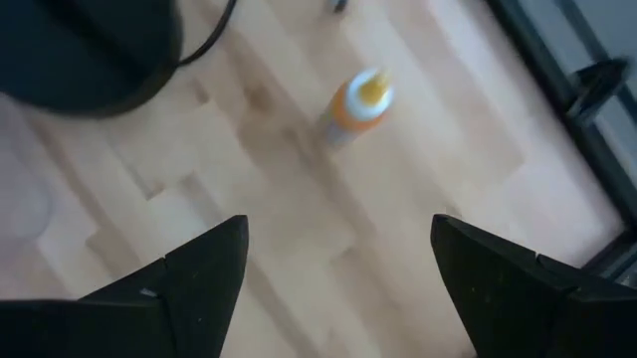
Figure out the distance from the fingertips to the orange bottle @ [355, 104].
The fingertips are 10.9cm from the orange bottle @ [355, 104].

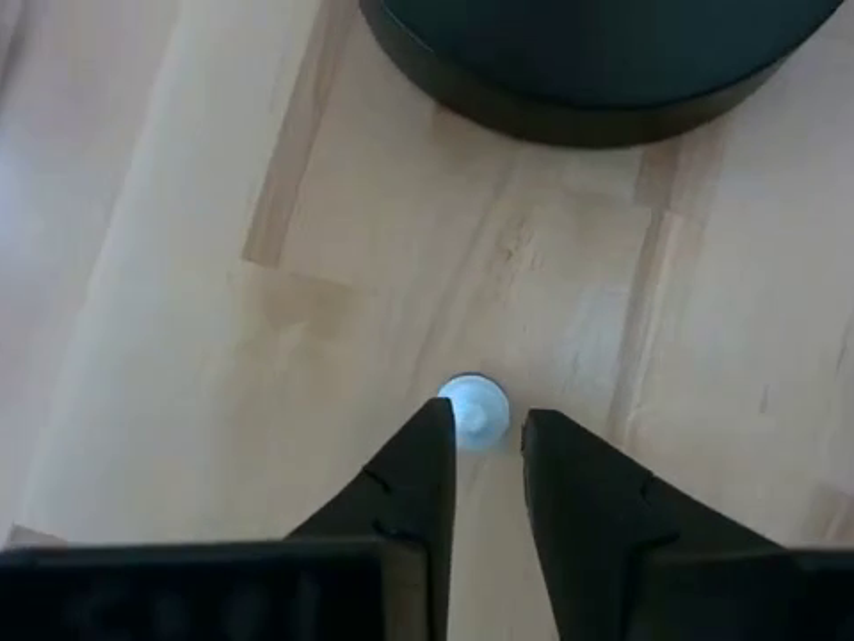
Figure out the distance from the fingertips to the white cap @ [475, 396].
The fingertips are 5.1cm from the white cap @ [475, 396].

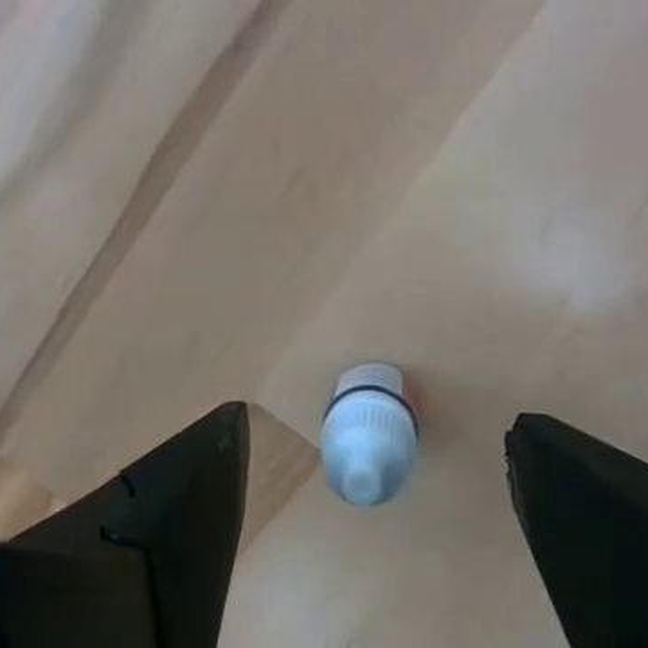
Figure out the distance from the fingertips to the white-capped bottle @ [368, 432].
The fingertips are 1.0cm from the white-capped bottle @ [368, 432].

